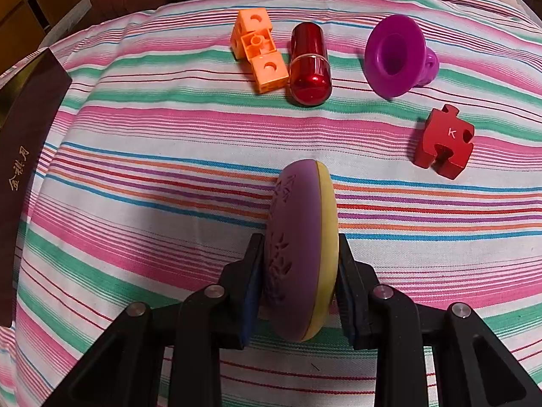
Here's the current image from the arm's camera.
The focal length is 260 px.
Prompt: To carry the orange block located at (271, 75) over to the purple cup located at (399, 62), should the arm head toward the right side of the frame?
Response: yes

Prompt: Suppose the image were accidentally flipped left-to-right. On which side of centre would the purple cup then be, right or left?
Response: left

